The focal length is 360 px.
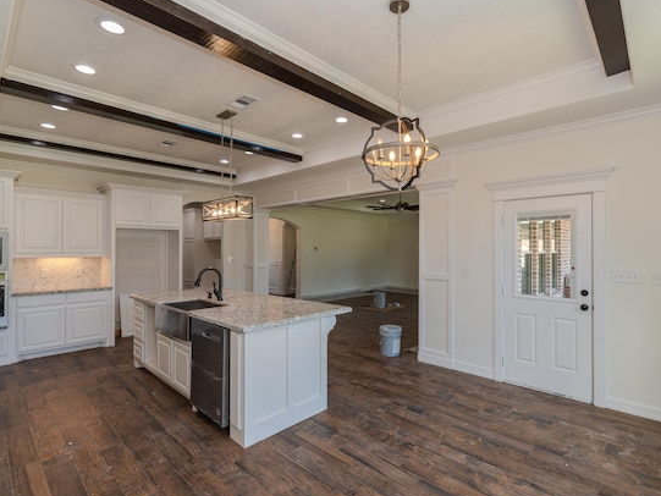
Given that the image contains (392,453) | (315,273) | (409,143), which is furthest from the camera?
(315,273)

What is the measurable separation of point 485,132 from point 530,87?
0.63 metres

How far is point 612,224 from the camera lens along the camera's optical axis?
326 centimetres

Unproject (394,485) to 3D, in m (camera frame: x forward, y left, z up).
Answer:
(2.30, -0.41, -1.51)

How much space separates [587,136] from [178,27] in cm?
358

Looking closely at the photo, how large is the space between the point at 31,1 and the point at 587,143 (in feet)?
14.6

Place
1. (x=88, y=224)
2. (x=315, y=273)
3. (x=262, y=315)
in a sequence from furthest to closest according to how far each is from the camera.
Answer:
(x=315, y=273)
(x=88, y=224)
(x=262, y=315)

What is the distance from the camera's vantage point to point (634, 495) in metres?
2.14

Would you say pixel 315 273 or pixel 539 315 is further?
pixel 315 273

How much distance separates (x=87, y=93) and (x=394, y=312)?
21.7 feet

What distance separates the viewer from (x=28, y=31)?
263 cm

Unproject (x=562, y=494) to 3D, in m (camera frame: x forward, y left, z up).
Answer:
(2.16, -1.43, -1.51)

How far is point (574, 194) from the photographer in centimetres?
346

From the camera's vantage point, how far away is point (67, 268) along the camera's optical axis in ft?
19.4

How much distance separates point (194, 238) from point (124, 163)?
133 inches

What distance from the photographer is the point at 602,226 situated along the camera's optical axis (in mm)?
3290

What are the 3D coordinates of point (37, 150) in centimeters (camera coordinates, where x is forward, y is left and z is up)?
(513, 393, 131)

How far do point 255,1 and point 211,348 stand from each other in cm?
252

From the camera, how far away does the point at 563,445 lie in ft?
8.82

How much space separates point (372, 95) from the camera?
3.45m

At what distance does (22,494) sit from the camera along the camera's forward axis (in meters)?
2.36

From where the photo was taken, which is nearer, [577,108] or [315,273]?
[577,108]
